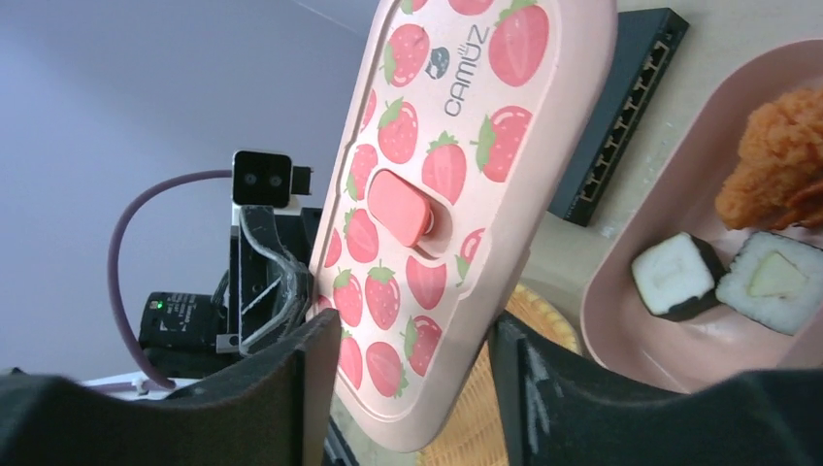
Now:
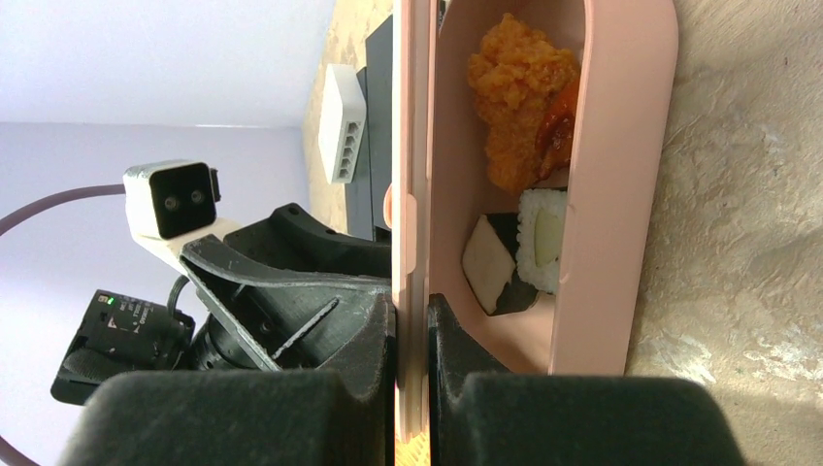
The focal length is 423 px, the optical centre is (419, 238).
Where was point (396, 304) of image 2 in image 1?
moved
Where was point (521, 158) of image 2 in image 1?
[758, 203]
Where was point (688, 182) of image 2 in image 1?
out of view
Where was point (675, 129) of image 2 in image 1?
out of view
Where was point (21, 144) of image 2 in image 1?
out of view
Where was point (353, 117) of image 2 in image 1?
hidden
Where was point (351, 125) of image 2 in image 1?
hidden
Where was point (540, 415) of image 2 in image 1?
on the gripper
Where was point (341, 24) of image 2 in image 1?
out of view
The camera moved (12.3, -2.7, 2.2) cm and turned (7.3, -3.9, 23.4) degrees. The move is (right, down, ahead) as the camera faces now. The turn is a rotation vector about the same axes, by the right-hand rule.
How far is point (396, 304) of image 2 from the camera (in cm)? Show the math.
In image 1: it moved, so can't triangulate
Depth ≈ 12.4 cm
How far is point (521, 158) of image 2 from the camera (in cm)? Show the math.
In image 1: (758, 203)
Lens distortion: small
With the camera's turn undone = (758, 203) rotated by (-7.3, 3.9, -23.4) degrees = (765, 113)
Disparity in x = 765 − 521 = 244 px
Pixels from centre = 765 − 419 = 346 px
Depth = (focal length × move right − pixels from centre × move ahead) / disparity = (423 × 12.3 − 346 × 2.2) / 244 = (5202.9 − 761.2) / 244 = 4441.7 / 244 = 18.2 cm
